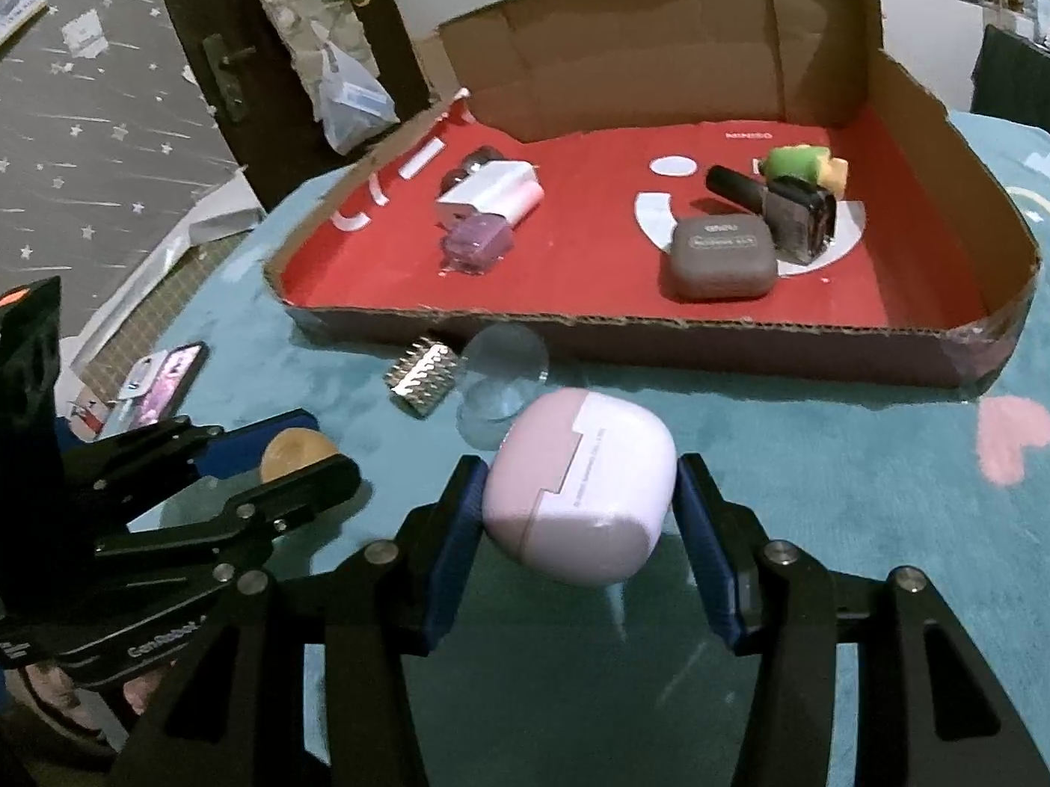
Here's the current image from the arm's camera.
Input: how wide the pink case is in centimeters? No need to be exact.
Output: Approximately 5 cm.
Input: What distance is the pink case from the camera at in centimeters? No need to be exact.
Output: Approximately 10 cm.
